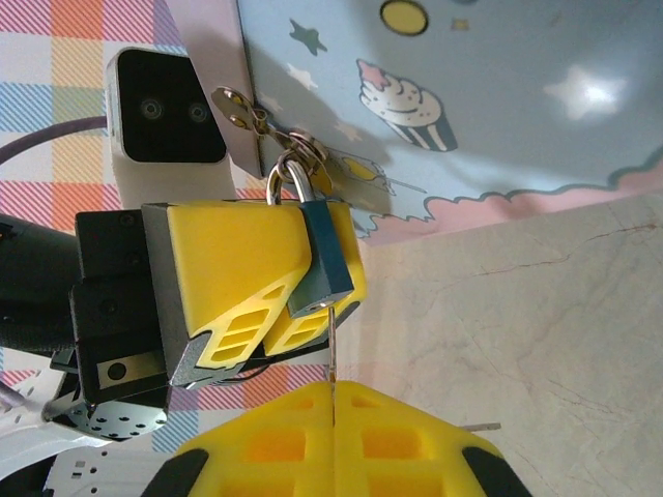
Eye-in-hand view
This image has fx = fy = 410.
- closest to cam between the spot at pixel column 421, row 378 and the spot at pixel column 70, row 75?
- That's the spot at pixel column 421, row 378.
- What is the distance between the spot at pixel column 465, row 331 and the spot at pixel column 154, row 115, measured point to point (millimetres)?
- approx 195 mm
- How far into the scene is the spot at pixel column 465, row 331, counting from the camera (millimetres)?
- Roughly 236 mm from the viewpoint.
- Measure the straight-line distance from the spot at pixel column 421, row 378 to the spot at pixel column 560, row 438. Use millimetres.
- Straight line: 149 mm.
- What is the distance between the camera and the spot at pixel column 154, row 115 (millimetres)?
- Close to 153 mm.
